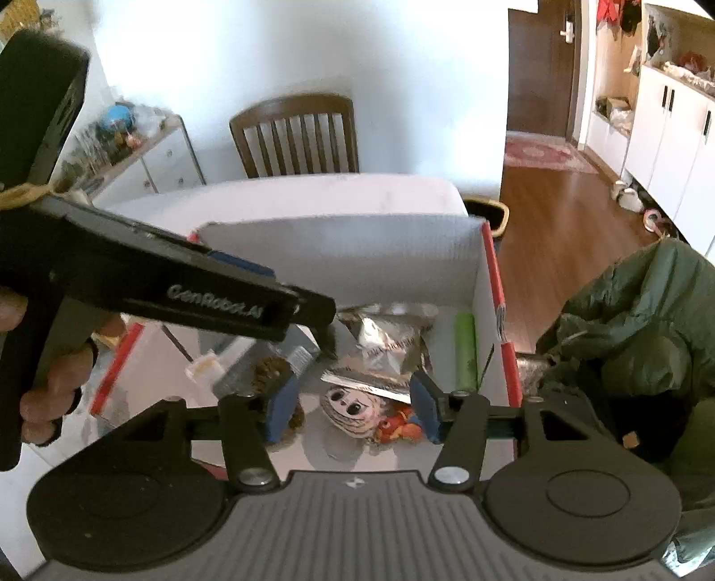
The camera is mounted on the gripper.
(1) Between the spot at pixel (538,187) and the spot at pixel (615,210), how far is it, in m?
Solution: That's roughly 0.562 meters.
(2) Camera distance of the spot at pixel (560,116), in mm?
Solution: I'd estimate 2139 millimeters.
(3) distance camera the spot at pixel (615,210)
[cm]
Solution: 160.6 centimeters or so.
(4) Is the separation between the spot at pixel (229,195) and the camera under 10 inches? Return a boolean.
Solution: false
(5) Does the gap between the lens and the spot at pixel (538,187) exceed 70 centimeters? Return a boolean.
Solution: true
